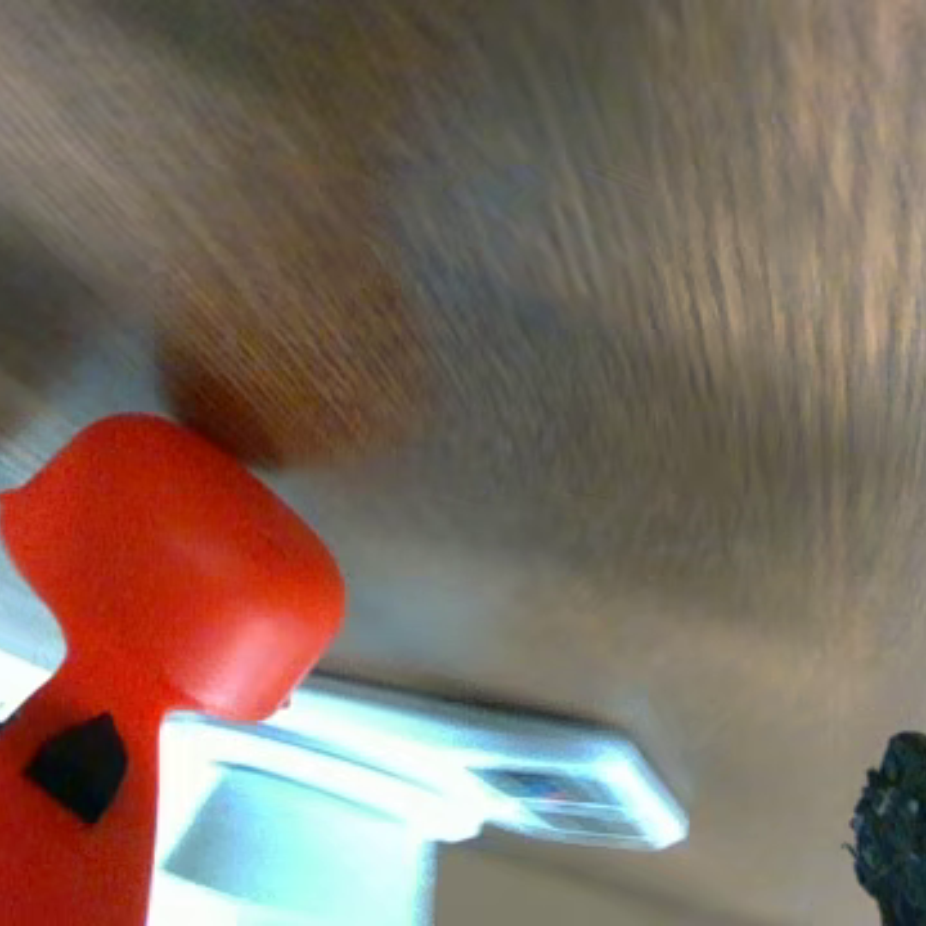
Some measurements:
fingertip centering move for the scoop	5 cm to the left / 0 cm up.
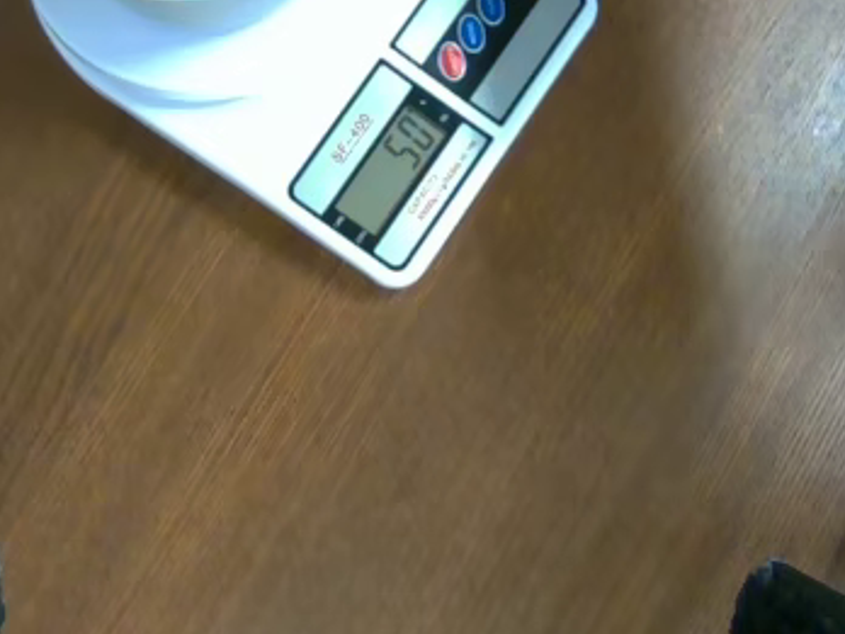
fingertip centering move for the scale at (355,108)	1 cm to the left / 1 cm up.
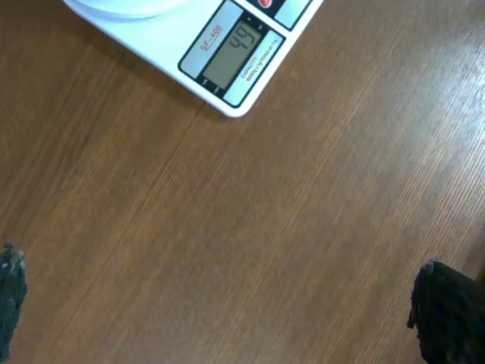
fingertip centering move for the scale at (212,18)	1 cm to the left / 1 cm up.
